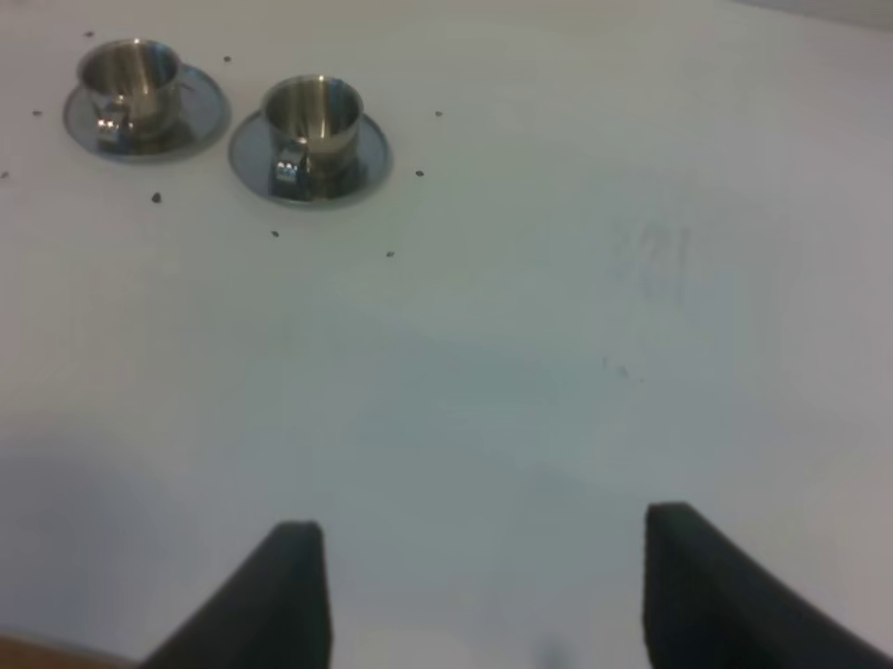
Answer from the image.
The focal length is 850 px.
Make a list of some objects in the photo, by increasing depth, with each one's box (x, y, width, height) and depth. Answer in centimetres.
1. stainless steel saucer: [229, 112, 160, 93]; 54.1 cm
2. stainless steel cup: [78, 39, 105, 105]; 54.2 cm
3. stainless steel cup: [261, 75, 102, 112]; 54.3 cm
4. stainless steel saucer: [64, 66, 166, 96]; 55.9 cm

